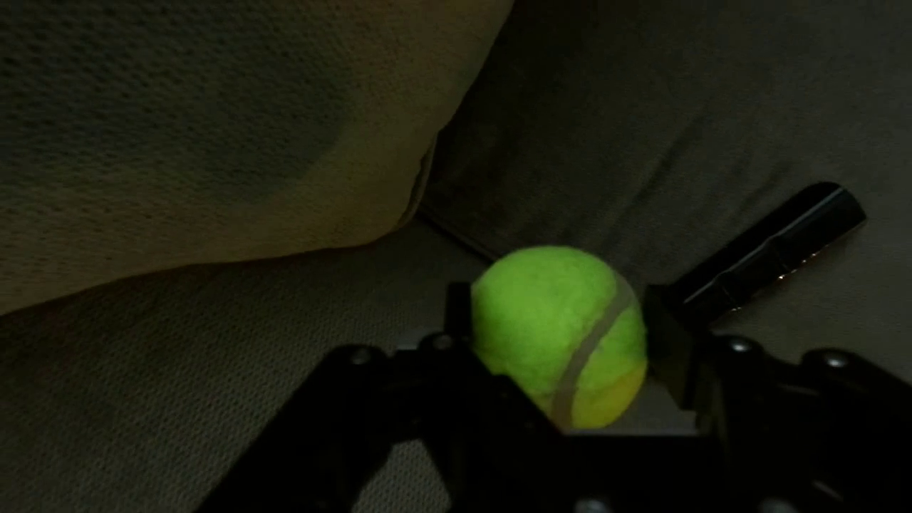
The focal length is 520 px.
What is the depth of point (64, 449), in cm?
22.8
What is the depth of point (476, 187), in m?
0.42
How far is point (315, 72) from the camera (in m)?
0.19
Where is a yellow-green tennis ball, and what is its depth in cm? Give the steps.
Position in the image: (556, 307)
Endpoints: (490, 269), (637, 390)
Apparent span = sqrt((637 - 490)**2 + (390 - 269)**2) = 190 px
True span ~ 5.8 cm
Distance = focal length * true span / apparent span = 520 * 5.8 / 190 = 15.9 cm
